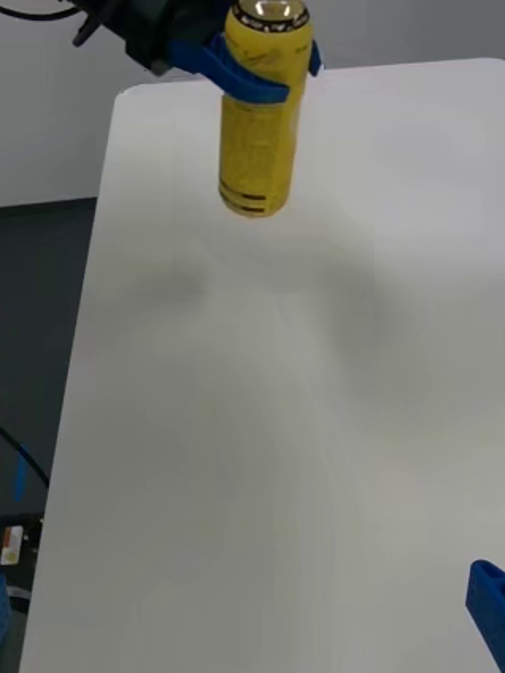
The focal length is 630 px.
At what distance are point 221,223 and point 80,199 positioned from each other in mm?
1496

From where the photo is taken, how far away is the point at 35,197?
6.491 ft

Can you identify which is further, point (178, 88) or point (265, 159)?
point (178, 88)

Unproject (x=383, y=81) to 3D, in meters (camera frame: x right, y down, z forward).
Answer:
(0.182, -0.353, 0.911)

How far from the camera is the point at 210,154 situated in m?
0.76

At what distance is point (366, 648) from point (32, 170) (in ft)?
5.98

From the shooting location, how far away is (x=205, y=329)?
1.834 feet

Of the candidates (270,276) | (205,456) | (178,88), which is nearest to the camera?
(205,456)

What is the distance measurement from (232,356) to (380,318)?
0.14m

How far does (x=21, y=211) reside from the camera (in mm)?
2017

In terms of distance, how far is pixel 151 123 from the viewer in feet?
2.69

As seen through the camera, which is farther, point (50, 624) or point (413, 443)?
point (413, 443)

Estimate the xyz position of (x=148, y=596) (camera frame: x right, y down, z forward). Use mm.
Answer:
(-68, 169, 391)

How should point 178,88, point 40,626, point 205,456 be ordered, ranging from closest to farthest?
point 40,626 → point 205,456 → point 178,88

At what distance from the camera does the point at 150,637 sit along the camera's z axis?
373 millimetres

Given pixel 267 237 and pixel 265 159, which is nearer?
pixel 265 159

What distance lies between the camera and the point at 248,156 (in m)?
0.48

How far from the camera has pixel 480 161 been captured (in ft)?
2.52

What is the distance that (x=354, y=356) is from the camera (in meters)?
0.55

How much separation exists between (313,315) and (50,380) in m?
1.15

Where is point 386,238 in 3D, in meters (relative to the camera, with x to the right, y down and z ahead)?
(0.138, -0.099, 0.658)

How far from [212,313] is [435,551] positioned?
28.0 cm

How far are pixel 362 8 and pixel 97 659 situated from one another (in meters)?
1.77
